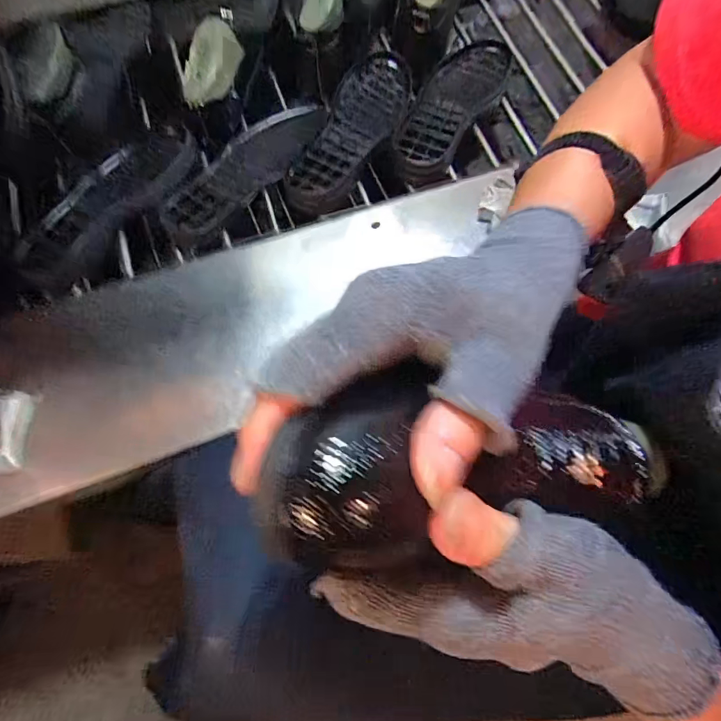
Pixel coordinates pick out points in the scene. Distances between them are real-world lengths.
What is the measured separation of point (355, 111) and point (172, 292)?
1.198 ft

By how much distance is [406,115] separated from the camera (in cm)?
62.7

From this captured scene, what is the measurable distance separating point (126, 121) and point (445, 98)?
0.45m

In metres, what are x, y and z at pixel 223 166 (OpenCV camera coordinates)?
(-0.186, -0.263, 0.616)

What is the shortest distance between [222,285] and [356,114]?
0.32 metres

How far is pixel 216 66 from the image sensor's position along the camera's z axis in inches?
24.36

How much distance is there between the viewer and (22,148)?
0.55m

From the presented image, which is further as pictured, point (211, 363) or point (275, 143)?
point (275, 143)

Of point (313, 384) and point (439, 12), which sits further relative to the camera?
point (439, 12)

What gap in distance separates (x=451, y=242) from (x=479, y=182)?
8.4 cm

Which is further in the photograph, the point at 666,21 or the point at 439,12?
the point at 439,12

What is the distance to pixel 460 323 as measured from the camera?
176 millimetres

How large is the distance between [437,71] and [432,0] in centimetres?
7.9

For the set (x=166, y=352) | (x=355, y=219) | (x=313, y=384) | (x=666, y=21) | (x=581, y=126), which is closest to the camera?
(x=313, y=384)

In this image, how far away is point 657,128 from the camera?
0.992ft

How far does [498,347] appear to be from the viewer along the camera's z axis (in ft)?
0.56

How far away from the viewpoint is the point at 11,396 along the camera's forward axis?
1.516ft

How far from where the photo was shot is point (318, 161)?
2.004 feet

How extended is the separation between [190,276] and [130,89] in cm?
33.4

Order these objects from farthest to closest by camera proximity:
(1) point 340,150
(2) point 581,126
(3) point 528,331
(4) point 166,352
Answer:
(1) point 340,150 > (4) point 166,352 > (2) point 581,126 > (3) point 528,331

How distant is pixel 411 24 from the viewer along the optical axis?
612 mm

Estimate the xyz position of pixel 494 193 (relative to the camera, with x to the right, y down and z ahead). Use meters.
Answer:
(0.168, -0.207, 0.555)

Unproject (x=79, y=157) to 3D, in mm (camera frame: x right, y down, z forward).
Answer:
(-361, -259, 587)
